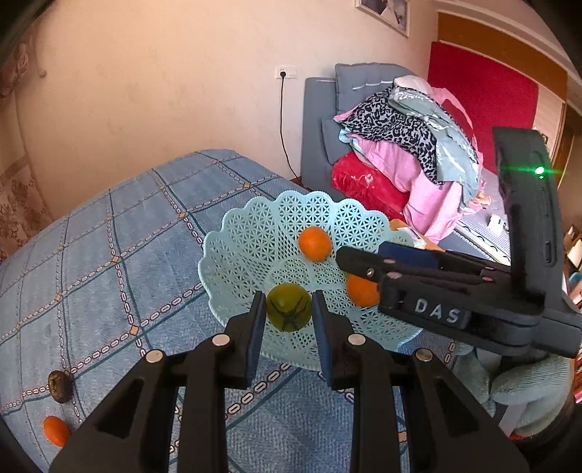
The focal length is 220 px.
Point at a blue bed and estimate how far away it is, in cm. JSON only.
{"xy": [109, 255], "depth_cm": 25.8}
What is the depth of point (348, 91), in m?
1.225
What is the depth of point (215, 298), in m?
0.161
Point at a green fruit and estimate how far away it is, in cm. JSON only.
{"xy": [288, 307], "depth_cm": 11.8}
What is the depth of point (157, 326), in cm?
19.6
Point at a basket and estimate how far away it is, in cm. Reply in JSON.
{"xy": [247, 240], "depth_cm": 24.7}
